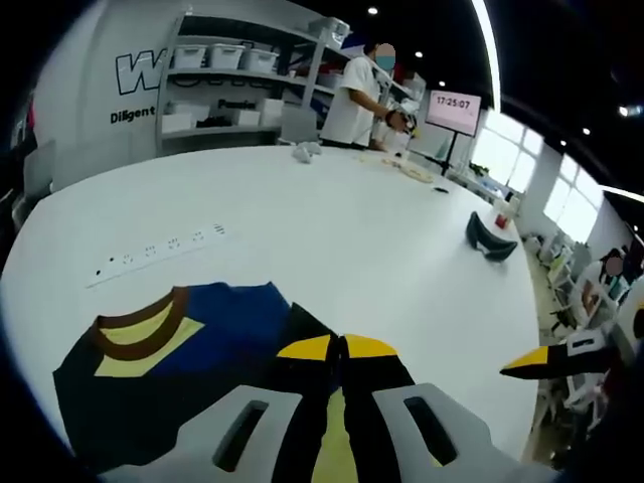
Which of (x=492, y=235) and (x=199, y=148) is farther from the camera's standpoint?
(x=199, y=148)

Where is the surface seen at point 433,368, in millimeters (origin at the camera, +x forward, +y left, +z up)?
(196, -125, -150)

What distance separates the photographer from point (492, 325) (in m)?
0.27

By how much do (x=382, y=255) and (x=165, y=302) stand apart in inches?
13.39

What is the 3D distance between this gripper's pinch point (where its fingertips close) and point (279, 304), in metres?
0.12

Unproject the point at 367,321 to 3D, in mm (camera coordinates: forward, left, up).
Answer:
(244, -50, -97)

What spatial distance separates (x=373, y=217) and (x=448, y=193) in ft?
2.44

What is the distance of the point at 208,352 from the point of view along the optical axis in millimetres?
159

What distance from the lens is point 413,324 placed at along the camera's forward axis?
25.1 centimetres

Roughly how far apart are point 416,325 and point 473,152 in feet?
19.21

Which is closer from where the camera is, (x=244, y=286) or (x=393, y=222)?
(x=244, y=286)

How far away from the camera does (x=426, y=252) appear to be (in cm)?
41.5

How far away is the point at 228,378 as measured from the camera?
5.72 inches

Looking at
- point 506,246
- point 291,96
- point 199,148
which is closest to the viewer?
point 506,246

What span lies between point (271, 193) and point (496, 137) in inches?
231.54

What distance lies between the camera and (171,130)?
3.974ft

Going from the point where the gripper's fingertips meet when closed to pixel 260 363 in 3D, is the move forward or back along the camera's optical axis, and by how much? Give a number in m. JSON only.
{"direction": "forward", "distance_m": 0.043}

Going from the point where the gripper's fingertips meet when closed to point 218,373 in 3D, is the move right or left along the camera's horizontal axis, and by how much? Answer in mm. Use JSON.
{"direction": "left", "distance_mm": 93}

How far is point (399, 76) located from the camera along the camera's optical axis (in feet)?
11.39

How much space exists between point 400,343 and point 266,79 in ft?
8.58

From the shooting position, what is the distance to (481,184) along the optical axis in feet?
7.81

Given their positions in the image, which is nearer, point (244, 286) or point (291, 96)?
point (244, 286)

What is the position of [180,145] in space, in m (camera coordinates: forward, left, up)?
(1.666, 1.512, 0.995)

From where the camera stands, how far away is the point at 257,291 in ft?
0.78

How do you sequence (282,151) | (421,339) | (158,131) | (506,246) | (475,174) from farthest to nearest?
(475,174), (158,131), (282,151), (506,246), (421,339)

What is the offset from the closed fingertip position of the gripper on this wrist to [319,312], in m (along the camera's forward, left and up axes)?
(0.117, 0.006, -0.032)

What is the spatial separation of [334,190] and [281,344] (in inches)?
18.10
